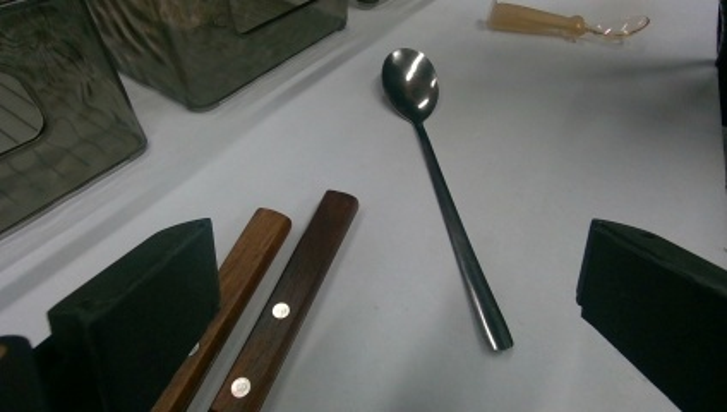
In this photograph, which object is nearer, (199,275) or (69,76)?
(199,275)

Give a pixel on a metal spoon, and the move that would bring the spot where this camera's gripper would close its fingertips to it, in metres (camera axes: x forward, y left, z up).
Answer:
(446, 206), offset (0.067, -0.030, 0.007)

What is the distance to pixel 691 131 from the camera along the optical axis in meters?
0.239

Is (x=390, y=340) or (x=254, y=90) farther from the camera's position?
(x=254, y=90)

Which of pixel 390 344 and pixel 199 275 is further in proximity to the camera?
pixel 390 344

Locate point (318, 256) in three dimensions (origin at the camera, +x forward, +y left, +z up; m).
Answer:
(0.147, 0.018, -0.020)

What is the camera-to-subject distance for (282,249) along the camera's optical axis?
15.8 cm

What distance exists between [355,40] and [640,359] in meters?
0.270

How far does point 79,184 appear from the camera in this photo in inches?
6.58

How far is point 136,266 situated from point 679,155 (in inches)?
11.13

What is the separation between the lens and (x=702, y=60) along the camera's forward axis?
30.3 centimetres

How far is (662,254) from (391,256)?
0.107 meters

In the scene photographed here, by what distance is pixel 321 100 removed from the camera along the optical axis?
8.98 inches

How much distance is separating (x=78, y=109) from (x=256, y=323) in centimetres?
11.6

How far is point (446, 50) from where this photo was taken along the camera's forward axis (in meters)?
0.282

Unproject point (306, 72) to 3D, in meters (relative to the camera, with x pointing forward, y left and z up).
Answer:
(0.247, 0.038, 0.088)

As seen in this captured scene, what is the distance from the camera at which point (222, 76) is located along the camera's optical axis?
8.16 inches

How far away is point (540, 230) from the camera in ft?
0.579
